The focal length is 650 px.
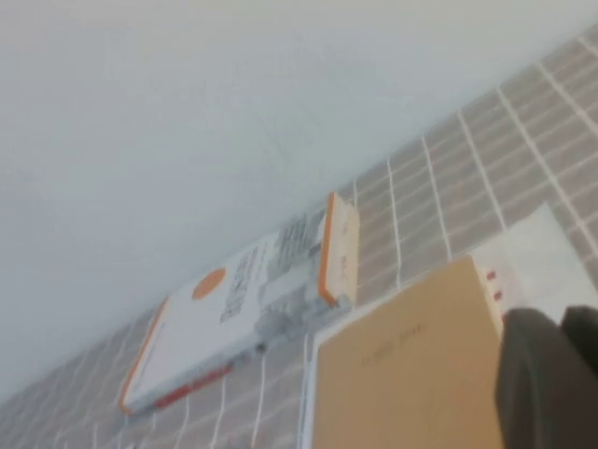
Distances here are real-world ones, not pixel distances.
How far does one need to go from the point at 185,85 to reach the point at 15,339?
1.604ft

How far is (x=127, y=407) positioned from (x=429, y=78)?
48.4cm

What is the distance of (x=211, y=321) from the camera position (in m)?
0.664

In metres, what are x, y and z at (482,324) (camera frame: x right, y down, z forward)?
(0.111, 0.061, 0.393)

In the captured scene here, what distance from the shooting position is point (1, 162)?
2.694ft

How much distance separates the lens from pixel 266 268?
2.218 ft

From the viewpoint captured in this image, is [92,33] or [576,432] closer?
[576,432]

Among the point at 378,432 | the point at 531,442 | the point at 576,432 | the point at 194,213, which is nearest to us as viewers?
the point at 576,432

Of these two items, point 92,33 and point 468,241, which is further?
point 92,33

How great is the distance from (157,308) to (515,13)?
586 millimetres

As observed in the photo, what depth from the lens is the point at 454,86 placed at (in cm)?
75.2

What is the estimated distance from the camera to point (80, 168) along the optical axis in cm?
81.8

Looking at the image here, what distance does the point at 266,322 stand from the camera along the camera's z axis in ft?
1.918

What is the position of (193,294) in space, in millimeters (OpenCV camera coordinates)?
(-123, 82, 754)

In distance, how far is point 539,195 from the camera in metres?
0.516

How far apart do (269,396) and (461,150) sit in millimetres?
321

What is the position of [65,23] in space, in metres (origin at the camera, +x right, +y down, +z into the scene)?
(-0.260, -0.224, 0.737)

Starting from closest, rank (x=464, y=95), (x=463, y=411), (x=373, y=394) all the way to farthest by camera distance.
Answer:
(x=463, y=411)
(x=373, y=394)
(x=464, y=95)

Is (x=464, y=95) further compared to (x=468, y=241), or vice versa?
(x=464, y=95)

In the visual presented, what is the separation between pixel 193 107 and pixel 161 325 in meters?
0.259

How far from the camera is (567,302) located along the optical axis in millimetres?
379

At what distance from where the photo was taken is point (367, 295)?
1.855 feet

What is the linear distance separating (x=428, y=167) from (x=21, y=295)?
1.965 ft
